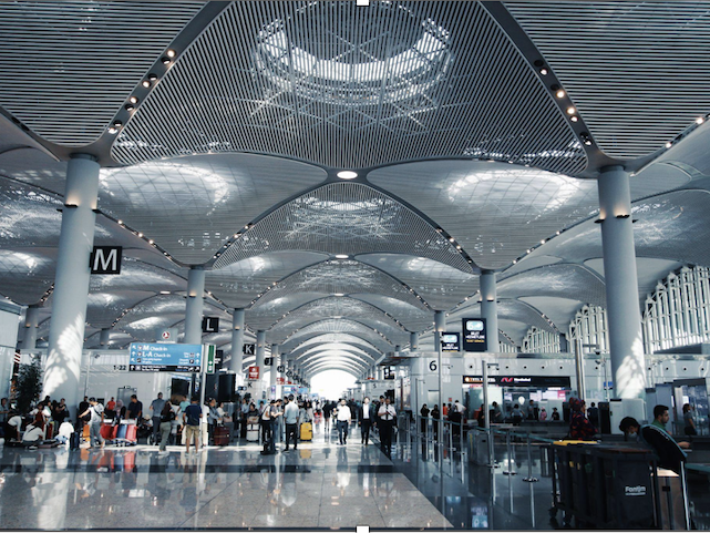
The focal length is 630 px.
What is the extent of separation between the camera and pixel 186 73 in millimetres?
14209

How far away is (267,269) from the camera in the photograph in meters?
37.3

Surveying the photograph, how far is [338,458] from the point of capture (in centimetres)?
1578

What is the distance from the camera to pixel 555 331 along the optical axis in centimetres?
5408

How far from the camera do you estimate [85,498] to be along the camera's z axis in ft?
28.2

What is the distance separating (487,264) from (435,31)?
20.1 m

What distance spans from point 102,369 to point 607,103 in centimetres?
2034

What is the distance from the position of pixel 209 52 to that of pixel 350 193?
11.6 meters

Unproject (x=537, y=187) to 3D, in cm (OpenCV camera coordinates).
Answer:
(665, -286, 2276)

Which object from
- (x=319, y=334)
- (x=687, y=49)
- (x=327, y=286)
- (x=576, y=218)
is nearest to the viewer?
(x=687, y=49)

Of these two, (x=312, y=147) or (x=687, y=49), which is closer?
(x=687, y=49)

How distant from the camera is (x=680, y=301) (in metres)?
37.5

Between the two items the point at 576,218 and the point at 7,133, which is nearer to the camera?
the point at 7,133

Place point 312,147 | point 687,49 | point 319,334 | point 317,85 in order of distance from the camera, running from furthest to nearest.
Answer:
point 319,334 → point 312,147 → point 317,85 → point 687,49

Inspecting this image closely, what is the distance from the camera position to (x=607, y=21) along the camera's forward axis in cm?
1181

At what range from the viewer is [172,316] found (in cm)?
5873

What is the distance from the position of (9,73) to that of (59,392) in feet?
25.5

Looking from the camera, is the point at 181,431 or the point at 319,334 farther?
the point at 319,334

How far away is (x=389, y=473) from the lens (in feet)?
40.0

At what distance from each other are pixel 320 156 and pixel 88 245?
752 centimetres

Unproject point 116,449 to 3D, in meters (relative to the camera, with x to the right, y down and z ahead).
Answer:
(-6.66, 5.11, 17.61)

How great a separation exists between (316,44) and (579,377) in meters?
9.37

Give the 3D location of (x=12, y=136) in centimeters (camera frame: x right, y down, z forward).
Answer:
(-927, -351, 1708)
